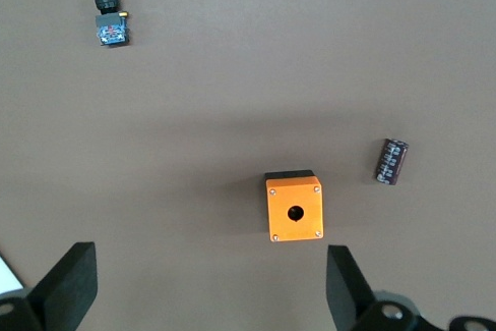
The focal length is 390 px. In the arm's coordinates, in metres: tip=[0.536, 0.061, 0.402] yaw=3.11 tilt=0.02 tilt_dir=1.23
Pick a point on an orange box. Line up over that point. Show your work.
Orange box: pixel (294, 191)
Going straight down, the gripper lands at: (232, 115)
Offset right in the picture: about 0.080 m
Offset up in the picture: about -0.095 m
Picture right, in the arm's axes = (cos(yaw), sin(yaw)) = (cos(3.11), sin(3.11)) = (-1.000, 0.032)
Picture up, in the arm's axes = (-sin(yaw), cos(yaw)) = (-0.032, -1.000)
Move = offset right * picture right + offset up * picture up = 0.080 * (-1.000, 0.032) + (-0.095) * (-0.032, -1.000) = (-0.077, 0.098) m
New position = tip + move = (0.536, 0.061) + (-0.077, 0.098) = (0.459, 0.159) m
Distance to move = sqrt((-0.077)^2 + 0.098^2) = 0.125 m
Lined up to begin with (within 0.02 m)? 0.125 >= 0.02, so no
